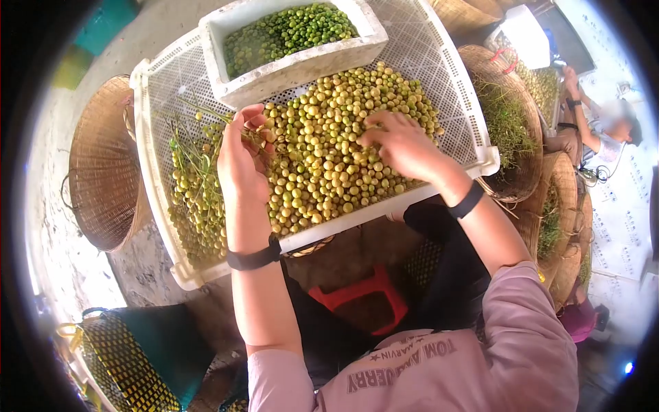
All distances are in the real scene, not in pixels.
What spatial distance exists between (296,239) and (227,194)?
0.188 meters

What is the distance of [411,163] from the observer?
30.7 centimetres

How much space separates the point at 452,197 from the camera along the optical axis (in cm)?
29.0

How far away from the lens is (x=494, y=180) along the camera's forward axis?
0.665m

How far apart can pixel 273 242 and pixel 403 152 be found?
23.1cm

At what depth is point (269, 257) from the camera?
0.844 feet

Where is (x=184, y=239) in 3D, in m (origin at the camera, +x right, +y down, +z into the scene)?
(-0.368, 0.058, 0.373)

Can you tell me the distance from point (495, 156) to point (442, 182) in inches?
10.75

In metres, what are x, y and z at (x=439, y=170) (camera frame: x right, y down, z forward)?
(0.138, -0.066, 0.287)

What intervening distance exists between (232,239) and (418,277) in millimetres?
838

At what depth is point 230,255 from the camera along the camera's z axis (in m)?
0.234

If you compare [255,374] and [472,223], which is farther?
[472,223]

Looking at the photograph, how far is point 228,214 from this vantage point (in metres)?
0.220

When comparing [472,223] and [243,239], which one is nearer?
[243,239]

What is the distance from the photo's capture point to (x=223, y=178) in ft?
0.681

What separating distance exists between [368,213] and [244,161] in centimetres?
25.5

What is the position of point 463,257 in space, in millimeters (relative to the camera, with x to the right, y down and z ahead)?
(338, 124, 535)

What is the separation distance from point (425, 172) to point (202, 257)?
47.1 centimetres

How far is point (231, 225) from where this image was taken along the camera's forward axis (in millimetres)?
222

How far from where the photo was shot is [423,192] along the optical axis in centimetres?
41.0
